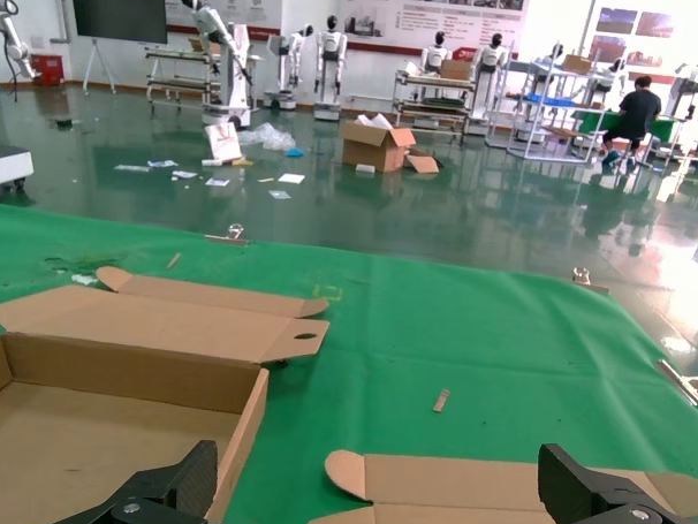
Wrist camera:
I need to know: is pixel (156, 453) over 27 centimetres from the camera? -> Yep
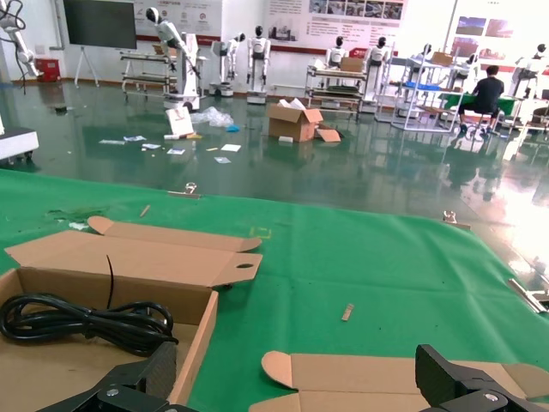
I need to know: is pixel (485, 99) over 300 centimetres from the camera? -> Yep
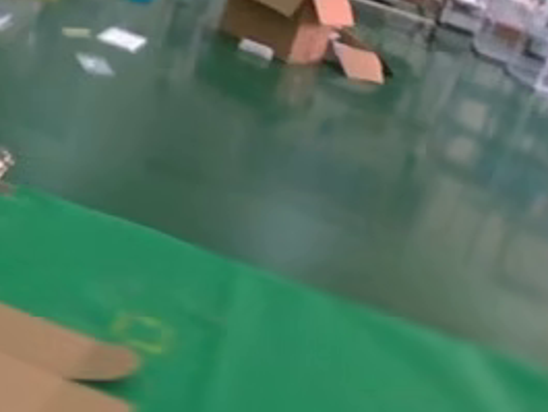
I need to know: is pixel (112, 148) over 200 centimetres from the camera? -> Yep
